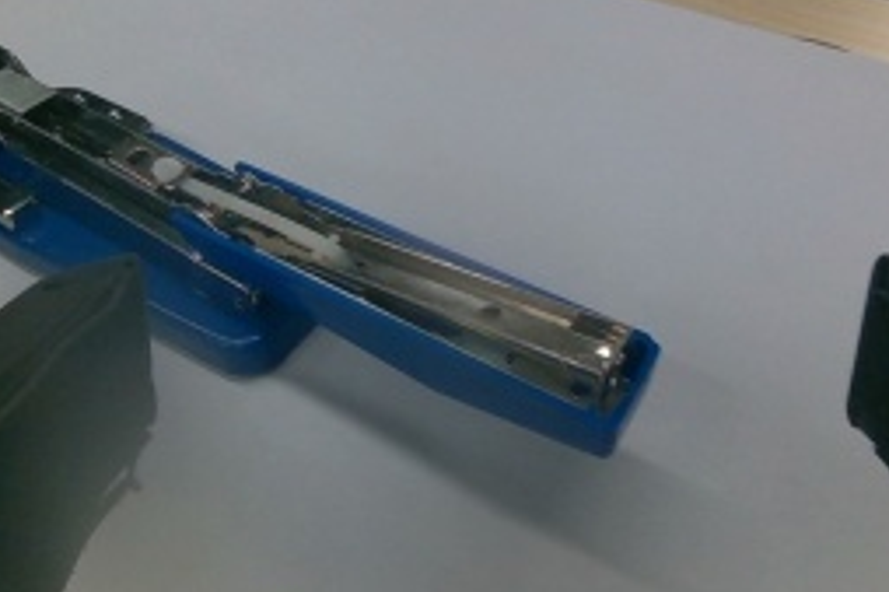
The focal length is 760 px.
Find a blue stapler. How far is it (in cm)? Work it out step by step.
Pixel: (285, 264)
Edge pixels: (231, 373), (312, 191)
Size in the image = sqrt((312 - 231)^2 + (373 - 191)^2) = 199 px
Real size: about 4.8 cm
Depth = focal length * real size / size in the image = 760 * 4.8 / 199 = 18.3 cm
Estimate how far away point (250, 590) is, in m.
0.150
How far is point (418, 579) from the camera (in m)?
0.151
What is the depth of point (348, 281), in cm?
16.5
